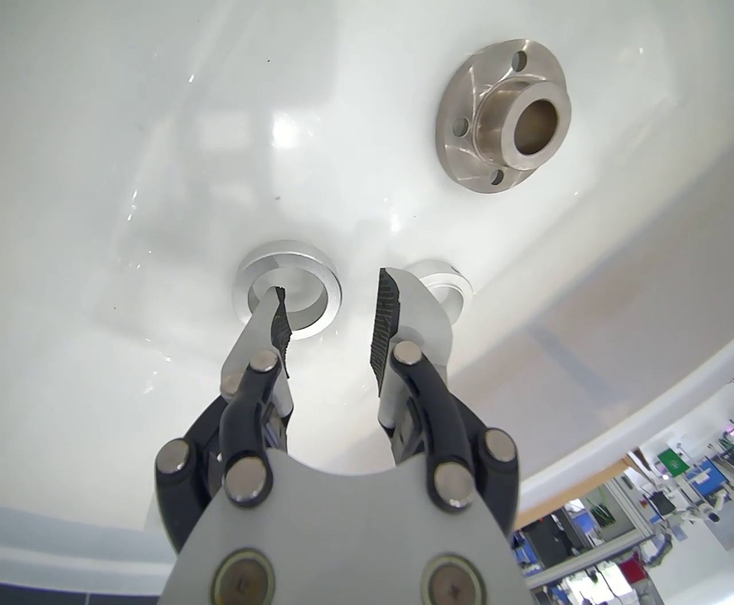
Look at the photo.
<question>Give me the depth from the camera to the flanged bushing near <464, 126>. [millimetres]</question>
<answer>100 millimetres</answer>
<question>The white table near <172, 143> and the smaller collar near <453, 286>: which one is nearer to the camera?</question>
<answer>The white table</answer>
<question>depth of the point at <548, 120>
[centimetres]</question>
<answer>9.2 centimetres</answer>
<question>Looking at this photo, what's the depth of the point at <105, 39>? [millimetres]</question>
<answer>72 millimetres</answer>
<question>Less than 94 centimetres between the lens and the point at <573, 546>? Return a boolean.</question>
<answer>False</answer>
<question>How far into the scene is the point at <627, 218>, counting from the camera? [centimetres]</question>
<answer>15.8 centimetres</answer>
